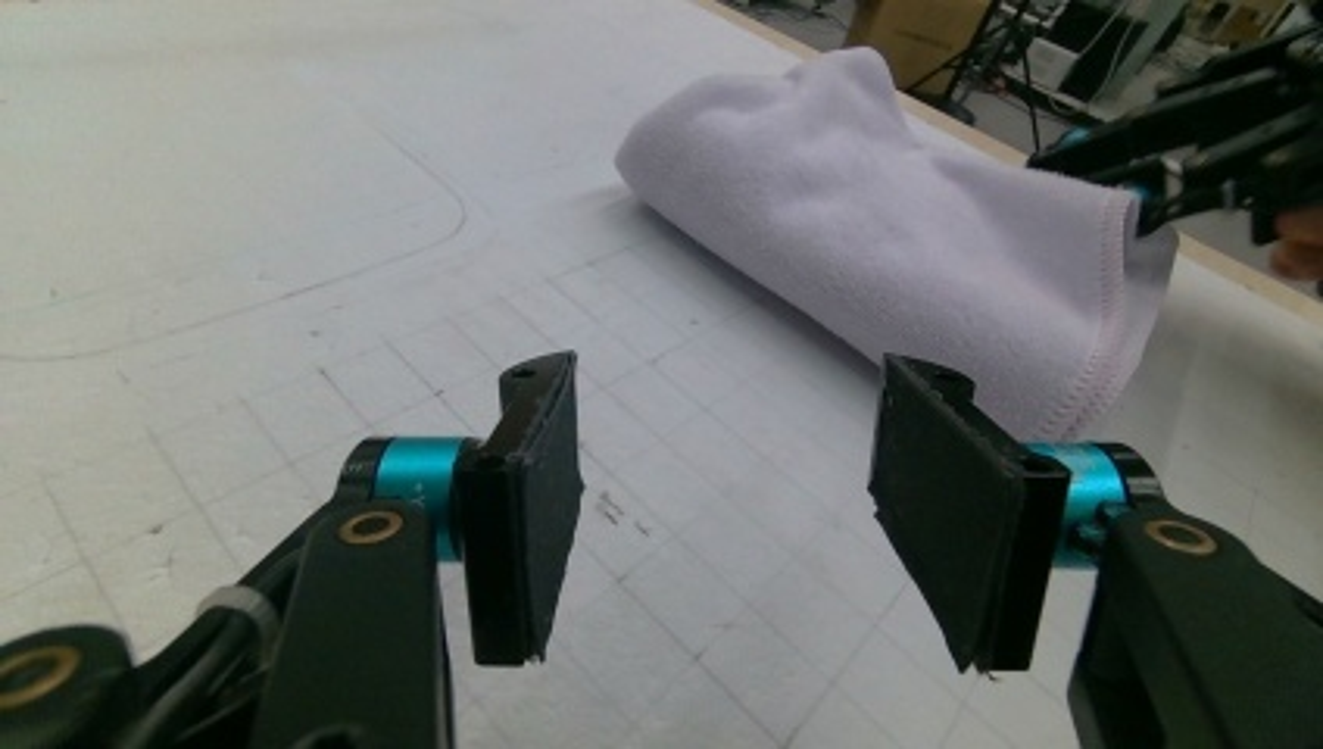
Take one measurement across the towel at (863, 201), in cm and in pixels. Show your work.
Actual span ≈ 18.0 cm
Opposite edges: (673, 97), (1141, 353)
Apparent span = sqrt((1141 - 673)^2 + (353 - 97)^2) = 533 px
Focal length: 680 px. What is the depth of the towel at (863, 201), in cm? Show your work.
Distance = focal length * actual span / apparent span = 680 * 18.0 / 533 = 23.0 cm
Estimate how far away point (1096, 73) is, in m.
2.796
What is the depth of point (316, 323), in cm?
18.9
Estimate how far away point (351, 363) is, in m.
0.182
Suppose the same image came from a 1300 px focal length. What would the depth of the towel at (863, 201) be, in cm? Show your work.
Distance = focal length * actual span / apparent span = 1300 * 18.0 / 533 = 43.9 cm
